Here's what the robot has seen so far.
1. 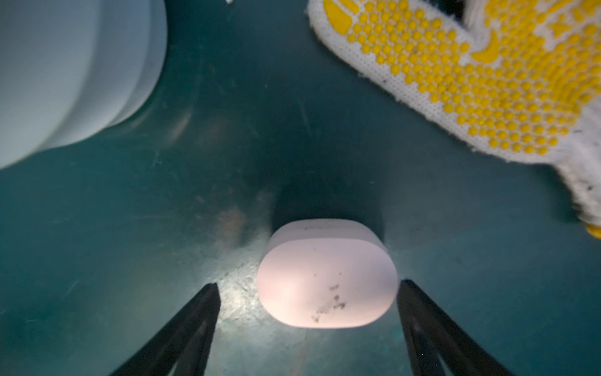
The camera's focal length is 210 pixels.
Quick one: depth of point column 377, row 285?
roughly 8.7 centimeters

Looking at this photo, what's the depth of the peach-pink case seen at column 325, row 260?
roughly 8.6 centimeters

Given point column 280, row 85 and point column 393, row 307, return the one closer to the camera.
point column 280, row 85

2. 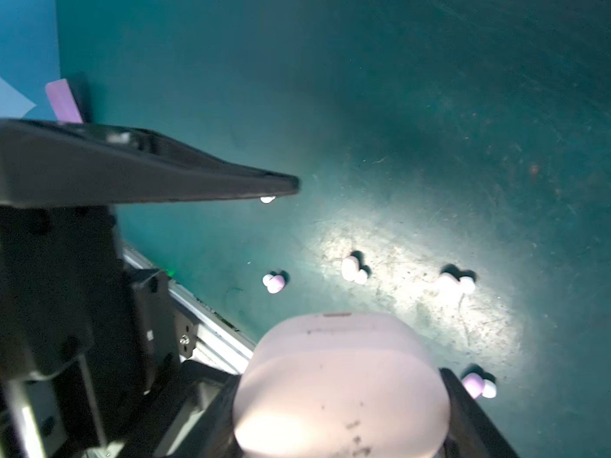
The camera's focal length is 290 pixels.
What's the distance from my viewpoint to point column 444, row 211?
roughly 22.6 centimeters

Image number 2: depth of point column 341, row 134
roughly 25.9 centimeters

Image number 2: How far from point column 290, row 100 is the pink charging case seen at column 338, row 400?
roughly 25.8 centimeters

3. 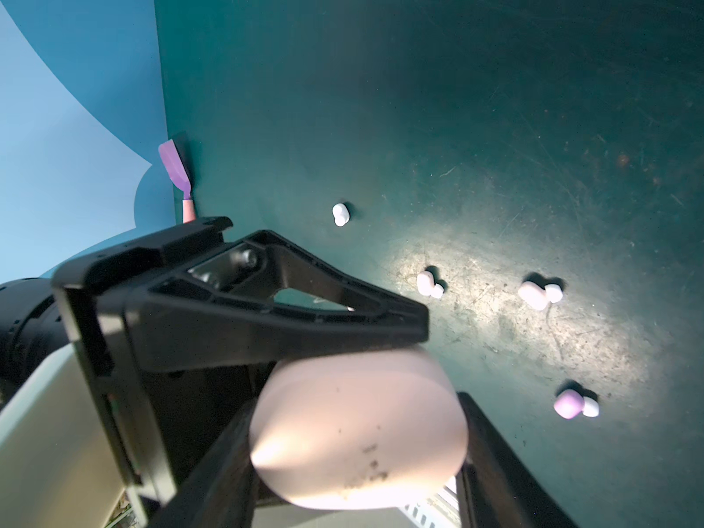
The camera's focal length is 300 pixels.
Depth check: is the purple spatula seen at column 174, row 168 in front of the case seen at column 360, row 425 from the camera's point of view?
no

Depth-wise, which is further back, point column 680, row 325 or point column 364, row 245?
point column 364, row 245

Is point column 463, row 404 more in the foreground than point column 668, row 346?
yes

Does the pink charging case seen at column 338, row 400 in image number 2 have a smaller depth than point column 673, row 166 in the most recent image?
yes

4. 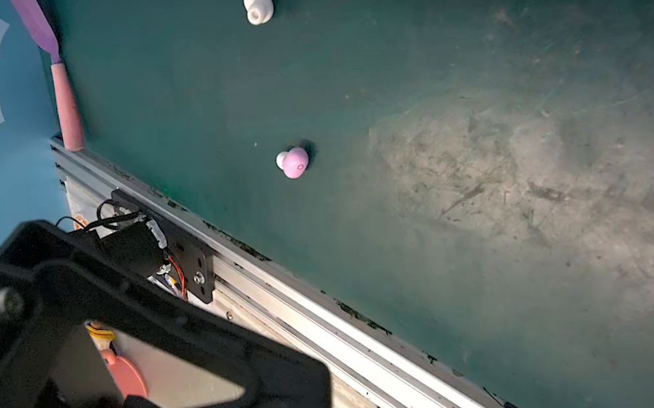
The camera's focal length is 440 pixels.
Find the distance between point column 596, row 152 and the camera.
roughly 21.8 centimeters

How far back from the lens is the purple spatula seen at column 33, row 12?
roughly 47.7 centimeters

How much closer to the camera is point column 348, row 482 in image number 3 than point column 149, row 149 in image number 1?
2.5 centimeters

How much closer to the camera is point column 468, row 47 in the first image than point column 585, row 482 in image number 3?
17.5 centimeters

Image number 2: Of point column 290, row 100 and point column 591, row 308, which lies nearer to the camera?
point column 591, row 308

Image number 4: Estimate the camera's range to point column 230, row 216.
roughly 39.6 centimeters

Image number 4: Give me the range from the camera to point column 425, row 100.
roughly 25.3 centimeters

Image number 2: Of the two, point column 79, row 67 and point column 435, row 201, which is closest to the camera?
point column 435, row 201

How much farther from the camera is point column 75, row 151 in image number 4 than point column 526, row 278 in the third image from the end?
33.2 centimeters

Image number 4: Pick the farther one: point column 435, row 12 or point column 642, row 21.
point column 435, row 12

